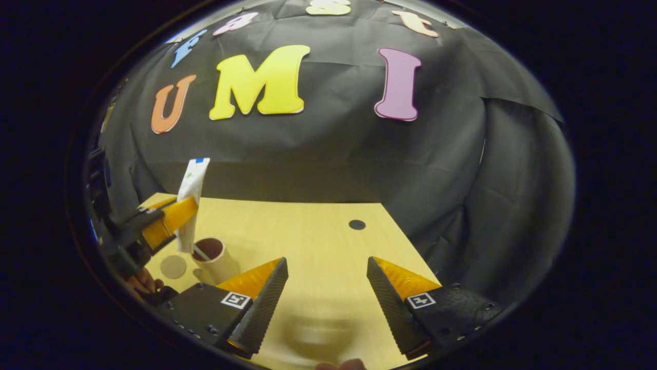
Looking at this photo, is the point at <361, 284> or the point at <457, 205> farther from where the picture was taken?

the point at <457, 205>

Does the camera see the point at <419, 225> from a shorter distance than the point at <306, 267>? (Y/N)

N

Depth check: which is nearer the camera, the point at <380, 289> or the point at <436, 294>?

the point at <436, 294>

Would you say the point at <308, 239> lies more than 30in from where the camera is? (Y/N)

N

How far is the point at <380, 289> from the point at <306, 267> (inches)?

approximately 11.2in

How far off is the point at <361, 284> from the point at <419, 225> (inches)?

approximately 19.7in

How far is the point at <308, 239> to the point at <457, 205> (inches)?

approximately 26.1in

